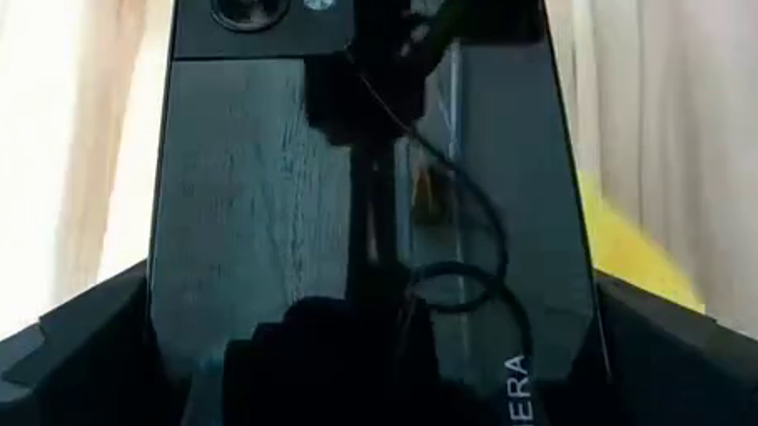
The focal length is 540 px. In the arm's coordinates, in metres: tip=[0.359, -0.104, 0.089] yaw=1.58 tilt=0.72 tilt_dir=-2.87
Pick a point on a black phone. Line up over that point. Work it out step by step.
Black phone: at (346, 161)
Where the gripper would land: (358, 277)
Offset right in the picture: about 0.003 m
Offset up in the picture: about 0.014 m
Picture right, in the arm's axes = (cos(yaw), sin(yaw)) = (cos(1.58), sin(1.58)) = (-0.009, 1.000)
Picture up, in the arm's axes = (-sin(yaw), cos(yaw)) = (-1.000, -0.009)
Move = offset right * picture right + offset up * picture up = 0.003 * (-0.009, 1.000) + 0.014 * (-1.000, -0.009) = (-0.014, 0.003) m
Goal = tip + move = (0.359, -0.104) + (-0.014, 0.003) = (0.345, -0.101) m
Length of the move = sqrt((-0.014)^2 + 0.003^2) = 0.014 m
Lined up before the move (within 0.02 m)? 0.014 < 0.02, so yes
